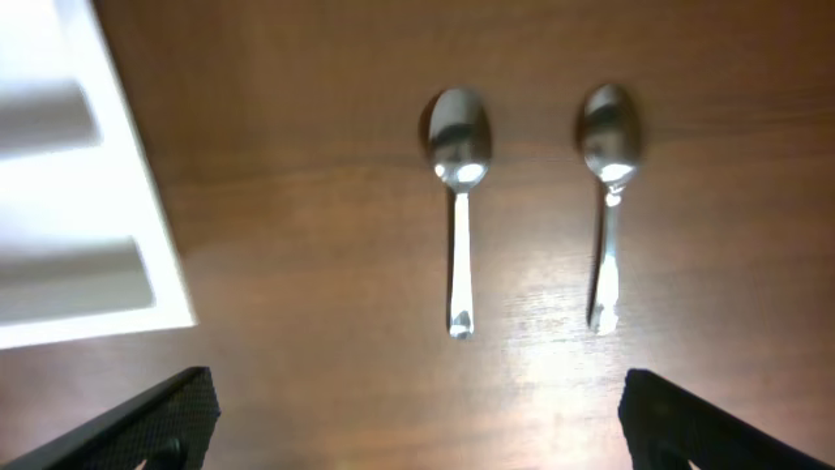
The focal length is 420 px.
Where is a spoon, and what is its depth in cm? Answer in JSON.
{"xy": [459, 129], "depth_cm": 27.1}
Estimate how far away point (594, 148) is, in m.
0.281
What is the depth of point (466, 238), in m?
0.304
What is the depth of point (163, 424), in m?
0.077
